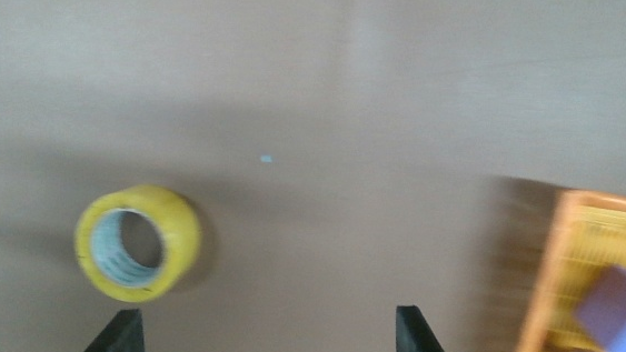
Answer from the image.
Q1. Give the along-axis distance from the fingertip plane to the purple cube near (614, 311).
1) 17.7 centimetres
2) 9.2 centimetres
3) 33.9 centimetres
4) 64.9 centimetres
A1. 1)

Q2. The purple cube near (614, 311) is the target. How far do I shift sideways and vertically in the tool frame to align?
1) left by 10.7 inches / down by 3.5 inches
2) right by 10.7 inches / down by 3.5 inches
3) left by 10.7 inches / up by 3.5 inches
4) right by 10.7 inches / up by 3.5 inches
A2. 2)

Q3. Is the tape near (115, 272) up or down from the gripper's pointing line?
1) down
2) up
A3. 1)

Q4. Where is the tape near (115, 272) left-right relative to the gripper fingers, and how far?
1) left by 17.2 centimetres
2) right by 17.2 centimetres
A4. 1)

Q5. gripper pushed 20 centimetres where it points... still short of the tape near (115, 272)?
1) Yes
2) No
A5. 1)

